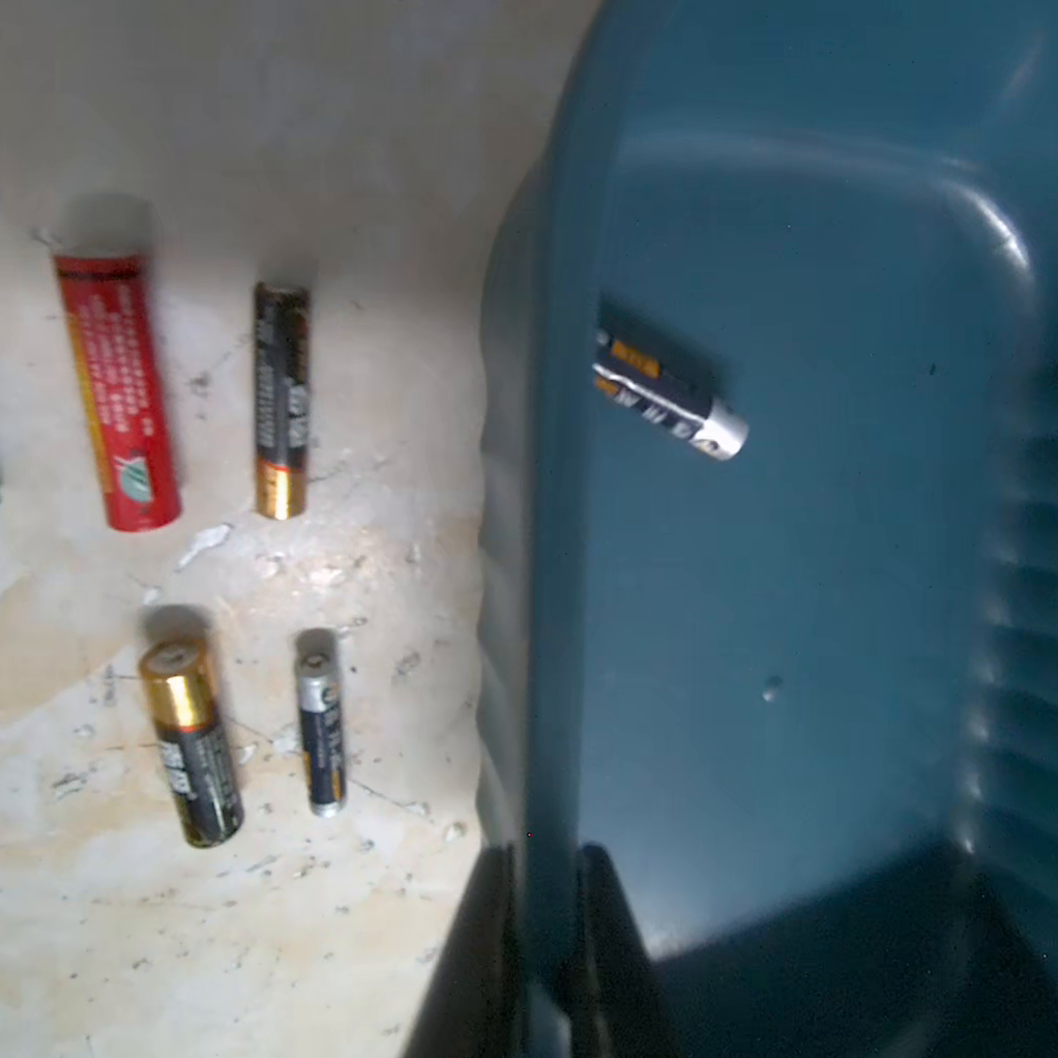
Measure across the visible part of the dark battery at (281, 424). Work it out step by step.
Real size ≈ 4.4 cm
Edge pixels: (281, 287), (281, 519)
Size in pixels = 519 − 287 = 232 px
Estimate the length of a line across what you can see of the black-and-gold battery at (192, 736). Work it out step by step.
Real size ≈ 5.0 cm
Edge pixels: (168, 641), (221, 843)
Size in pixels = √((221 − 168)² + (843 − 641)²) = 209 px
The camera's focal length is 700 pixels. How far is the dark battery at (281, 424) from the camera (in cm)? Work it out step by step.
Depth = focal length × real size / size in pixels = 700 × 4.4 / 232 = 13.3 cm
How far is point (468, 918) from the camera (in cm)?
8.0
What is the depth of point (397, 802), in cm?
19.4
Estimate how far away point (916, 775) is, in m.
0.18
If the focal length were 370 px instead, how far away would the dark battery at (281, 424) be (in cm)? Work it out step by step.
Depth = focal length × real size / size in pixels = 370 × 4.4 / 232 = 7.0 cm
